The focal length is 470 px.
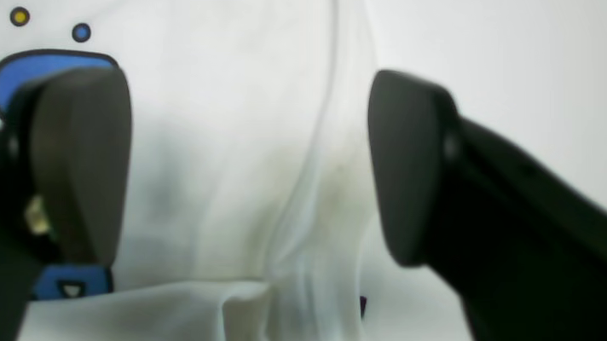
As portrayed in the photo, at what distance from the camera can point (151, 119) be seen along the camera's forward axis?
227 mm

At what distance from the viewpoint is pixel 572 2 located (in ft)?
0.78

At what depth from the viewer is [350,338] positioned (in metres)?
0.25

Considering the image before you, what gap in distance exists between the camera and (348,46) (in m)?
0.23

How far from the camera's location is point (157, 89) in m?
0.23

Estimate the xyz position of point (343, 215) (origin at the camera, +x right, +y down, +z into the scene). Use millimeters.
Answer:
(19, 22, 243)

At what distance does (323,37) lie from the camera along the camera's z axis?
0.23 m

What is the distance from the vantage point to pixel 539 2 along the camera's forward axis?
0.24m

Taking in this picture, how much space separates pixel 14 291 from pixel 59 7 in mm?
190

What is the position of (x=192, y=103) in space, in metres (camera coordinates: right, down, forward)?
(-0.056, -0.034, 0.227)

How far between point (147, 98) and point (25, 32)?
2.85 inches

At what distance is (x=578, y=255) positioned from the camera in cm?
6.2

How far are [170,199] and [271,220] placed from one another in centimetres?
5.2

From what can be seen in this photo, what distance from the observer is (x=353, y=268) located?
0.25 meters

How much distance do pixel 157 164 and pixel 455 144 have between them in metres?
0.18

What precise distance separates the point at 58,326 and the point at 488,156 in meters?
0.24

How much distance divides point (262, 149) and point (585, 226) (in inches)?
7.04

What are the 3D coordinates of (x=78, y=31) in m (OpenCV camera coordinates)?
(-0.114, -0.070, 0.219)
